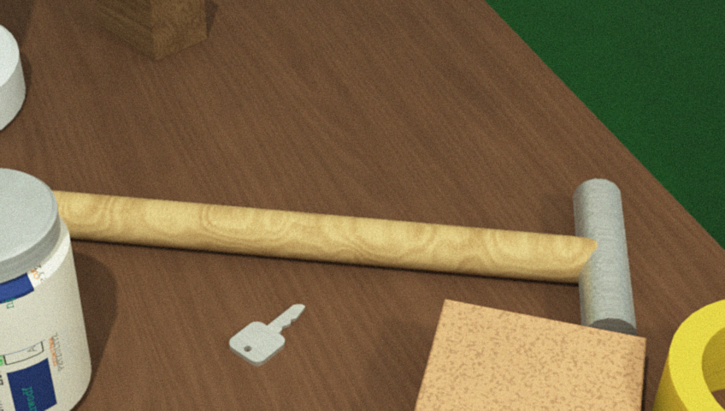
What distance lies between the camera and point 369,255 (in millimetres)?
616

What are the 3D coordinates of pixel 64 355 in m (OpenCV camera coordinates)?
(-0.133, 0.067, 0.520)

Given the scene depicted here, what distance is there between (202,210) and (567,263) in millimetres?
194

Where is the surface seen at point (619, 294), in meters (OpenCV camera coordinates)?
(0.128, 0.044, 0.582)

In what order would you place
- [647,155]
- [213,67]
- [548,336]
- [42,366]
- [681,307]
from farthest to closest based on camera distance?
[647,155] → [213,67] → [681,307] → [548,336] → [42,366]

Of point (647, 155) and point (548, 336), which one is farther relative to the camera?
point (647, 155)

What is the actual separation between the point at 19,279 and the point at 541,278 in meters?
0.27

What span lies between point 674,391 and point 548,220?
0.17 m

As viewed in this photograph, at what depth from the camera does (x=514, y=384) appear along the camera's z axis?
0.53 metres

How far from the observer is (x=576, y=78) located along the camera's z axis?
2424mm

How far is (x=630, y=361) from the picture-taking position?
54.2cm

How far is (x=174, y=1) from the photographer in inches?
30.02

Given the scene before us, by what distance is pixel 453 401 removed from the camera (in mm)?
520

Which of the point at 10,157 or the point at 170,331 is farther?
the point at 10,157

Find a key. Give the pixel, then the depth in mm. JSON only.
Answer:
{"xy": [263, 337], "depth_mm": 583}

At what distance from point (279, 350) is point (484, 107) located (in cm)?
24.7

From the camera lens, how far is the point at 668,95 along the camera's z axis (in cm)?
238.6

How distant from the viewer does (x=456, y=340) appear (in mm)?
549
